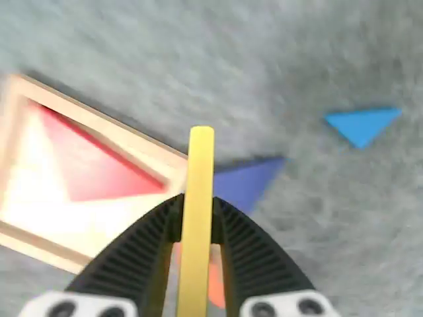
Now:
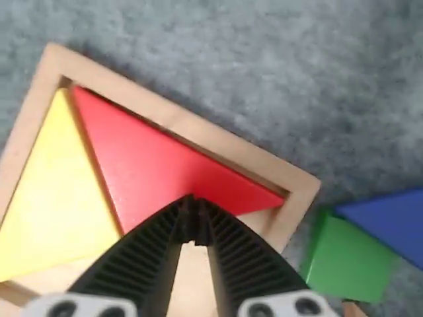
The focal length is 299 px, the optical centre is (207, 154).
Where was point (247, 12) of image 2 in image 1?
[135, 53]
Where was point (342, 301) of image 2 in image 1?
hidden
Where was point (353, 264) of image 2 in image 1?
hidden
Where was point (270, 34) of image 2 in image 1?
[151, 67]
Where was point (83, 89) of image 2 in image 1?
[35, 103]
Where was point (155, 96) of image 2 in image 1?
[81, 106]
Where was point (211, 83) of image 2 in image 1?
[118, 96]
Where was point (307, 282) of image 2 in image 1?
hidden
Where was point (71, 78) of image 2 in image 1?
[28, 96]
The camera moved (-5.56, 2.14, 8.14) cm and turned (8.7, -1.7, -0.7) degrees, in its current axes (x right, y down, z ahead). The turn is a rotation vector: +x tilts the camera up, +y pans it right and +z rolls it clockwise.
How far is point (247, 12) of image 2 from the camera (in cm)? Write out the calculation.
In image 1: (135, 53)
Lens distortion: small
Corrected for the turn = (135, 53) rotated by (-8.7, 1.7, 0.7) degrees = (148, 101)
Shift in x = 148 − 247 = -99 px
Pixels from centre = 148 − 207 = -59 px
Depth = (focal length × move right − pixels from centre × move ahead) ÷ shift = (299 × (-5.56) − (-59) × 8.14) ÷ (-99) = (-1662.44 − (-480.26)) ÷ (-99) = -1182.18 ÷ (-99) = 11.9 cm
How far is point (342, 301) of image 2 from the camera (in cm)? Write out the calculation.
In image 1: hidden, so can't triangulate
Depth ≈ 14.1 cm
